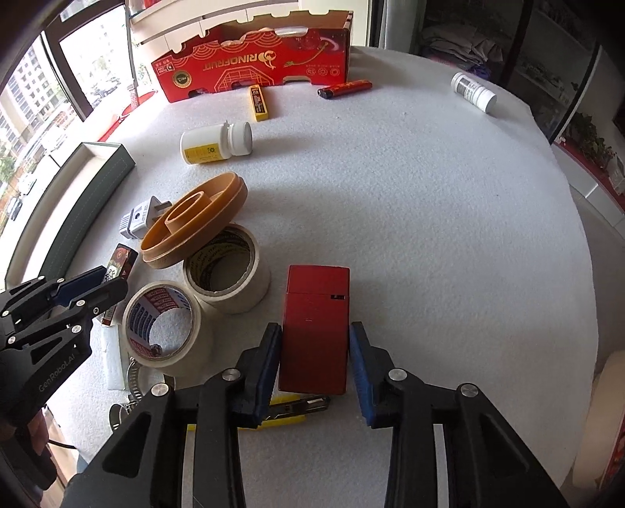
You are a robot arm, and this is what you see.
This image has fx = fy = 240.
Input: What's the camera depth reading for point (175, 192), in m?
Output: Looks like 0.189 m.
Input: What's farther from the viewpoint: point (302, 310) or point (253, 74)?
Output: Point (253, 74) is further.
Input: Of point (357, 410) and point (405, 77), which sits deeper in the scene?
Output: It's point (405, 77).
Input: Say the depth of point (177, 116). I need it in m.
Output: 0.252 m, roughly.
Input: please estimate depth for point (285, 93)
I need it in m.
Output: I'd say 0.248 m.
